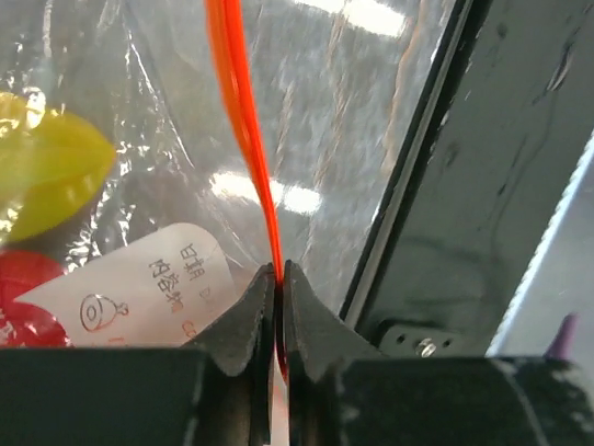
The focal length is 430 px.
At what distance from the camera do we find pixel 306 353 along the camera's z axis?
0.078 m

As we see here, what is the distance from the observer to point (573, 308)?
34.8cm

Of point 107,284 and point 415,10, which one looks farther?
point 415,10

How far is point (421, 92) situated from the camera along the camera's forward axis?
9.40 inches

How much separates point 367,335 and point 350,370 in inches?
10.43

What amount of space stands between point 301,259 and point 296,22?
126 mm

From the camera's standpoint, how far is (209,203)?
0.220 metres

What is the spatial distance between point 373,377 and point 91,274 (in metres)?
0.115

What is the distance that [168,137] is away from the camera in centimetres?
20.2

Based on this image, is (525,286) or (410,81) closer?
(410,81)

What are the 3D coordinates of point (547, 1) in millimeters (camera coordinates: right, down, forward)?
(141, -125, 243)

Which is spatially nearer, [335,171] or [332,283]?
[335,171]

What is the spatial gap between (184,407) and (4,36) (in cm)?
19.7

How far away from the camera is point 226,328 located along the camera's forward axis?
0.091 metres

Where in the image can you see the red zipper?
(238, 110)

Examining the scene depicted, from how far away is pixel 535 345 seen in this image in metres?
0.349

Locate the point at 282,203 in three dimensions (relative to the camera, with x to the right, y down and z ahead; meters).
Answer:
(-0.008, -0.011, 0.233)

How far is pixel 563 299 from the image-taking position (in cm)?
34.1
